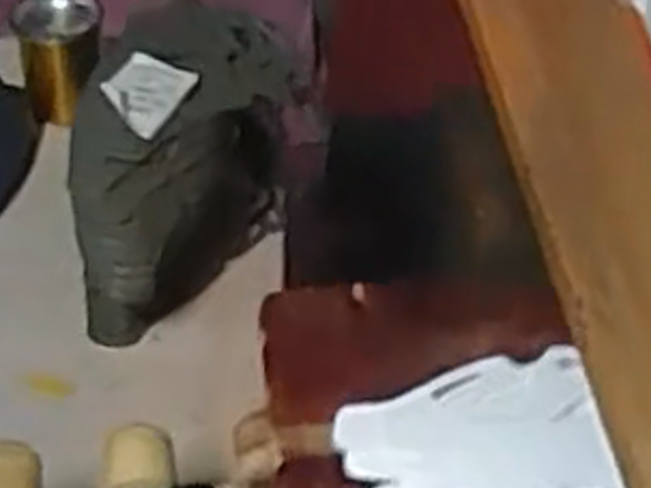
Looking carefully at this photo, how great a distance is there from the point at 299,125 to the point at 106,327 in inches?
36.83

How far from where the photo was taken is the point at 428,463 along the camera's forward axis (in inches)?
27.96

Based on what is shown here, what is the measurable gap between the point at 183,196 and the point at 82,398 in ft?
0.52

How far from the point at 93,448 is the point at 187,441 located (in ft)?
0.21

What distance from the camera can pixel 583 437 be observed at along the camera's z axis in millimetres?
705

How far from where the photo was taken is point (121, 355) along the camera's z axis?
989 millimetres

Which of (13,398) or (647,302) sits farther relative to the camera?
(13,398)

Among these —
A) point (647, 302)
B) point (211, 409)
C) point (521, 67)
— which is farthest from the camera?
point (211, 409)

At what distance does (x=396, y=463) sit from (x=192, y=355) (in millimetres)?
301

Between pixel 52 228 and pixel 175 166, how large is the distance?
19.1cm

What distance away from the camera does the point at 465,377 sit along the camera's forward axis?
750 millimetres

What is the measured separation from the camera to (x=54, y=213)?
3.565 feet

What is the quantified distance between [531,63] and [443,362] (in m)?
0.17

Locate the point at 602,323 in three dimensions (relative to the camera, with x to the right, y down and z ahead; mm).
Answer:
(129, 37, 674)

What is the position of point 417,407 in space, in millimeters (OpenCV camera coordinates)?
(48, 85, 737)

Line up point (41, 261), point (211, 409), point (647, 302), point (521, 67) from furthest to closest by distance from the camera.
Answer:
point (41, 261)
point (211, 409)
point (521, 67)
point (647, 302)

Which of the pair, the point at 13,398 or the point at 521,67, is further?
the point at 13,398

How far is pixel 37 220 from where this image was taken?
107.9cm

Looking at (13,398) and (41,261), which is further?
(41,261)

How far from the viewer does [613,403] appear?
65.8 cm

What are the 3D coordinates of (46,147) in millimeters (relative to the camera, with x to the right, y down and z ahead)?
(-230, -80, 1141)

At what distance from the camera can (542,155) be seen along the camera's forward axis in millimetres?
749

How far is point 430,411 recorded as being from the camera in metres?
0.73
